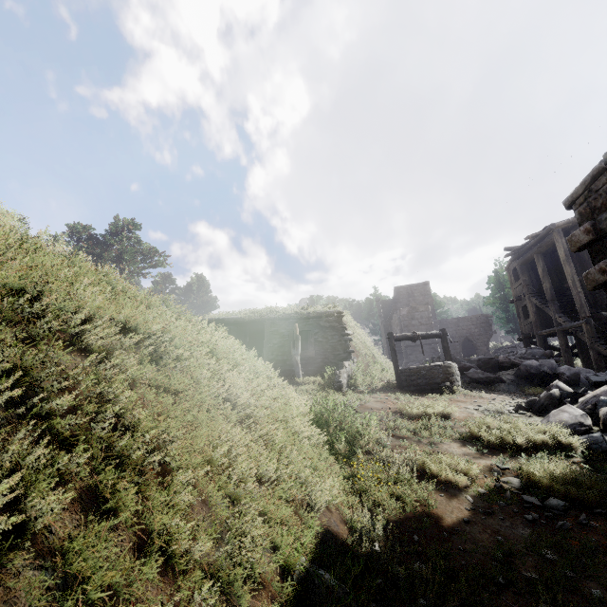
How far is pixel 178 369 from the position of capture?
2.71 meters

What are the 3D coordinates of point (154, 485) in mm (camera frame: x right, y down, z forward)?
(-895, 1088, 1818)

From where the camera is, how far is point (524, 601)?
232 cm

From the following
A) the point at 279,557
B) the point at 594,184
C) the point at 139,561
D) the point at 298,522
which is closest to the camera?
the point at 139,561

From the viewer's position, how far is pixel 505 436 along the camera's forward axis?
201 inches

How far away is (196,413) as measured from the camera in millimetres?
2564

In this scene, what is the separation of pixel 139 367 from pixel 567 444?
6.41 meters

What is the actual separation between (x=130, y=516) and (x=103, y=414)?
1.85ft

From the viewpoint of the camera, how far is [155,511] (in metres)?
1.66

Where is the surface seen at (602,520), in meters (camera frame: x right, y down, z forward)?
(3.23, 2.34, 3.27)

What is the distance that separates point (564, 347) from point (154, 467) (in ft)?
72.8

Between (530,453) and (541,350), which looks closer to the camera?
(530,453)

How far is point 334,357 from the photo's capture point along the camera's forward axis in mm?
12656

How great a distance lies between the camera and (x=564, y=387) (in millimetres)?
7629

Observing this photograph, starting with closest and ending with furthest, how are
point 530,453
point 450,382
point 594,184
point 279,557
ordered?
point 279,557 < point 530,453 < point 594,184 < point 450,382

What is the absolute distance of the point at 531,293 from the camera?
66.7 feet

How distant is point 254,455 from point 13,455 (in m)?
1.84

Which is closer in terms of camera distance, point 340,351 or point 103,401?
point 103,401

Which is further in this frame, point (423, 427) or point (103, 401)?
point (423, 427)

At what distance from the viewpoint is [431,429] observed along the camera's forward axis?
5824 mm

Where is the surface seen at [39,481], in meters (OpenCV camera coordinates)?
(-1.19, 0.80, 1.37)

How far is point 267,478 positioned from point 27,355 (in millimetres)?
2206

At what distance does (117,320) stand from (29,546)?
1.47 metres
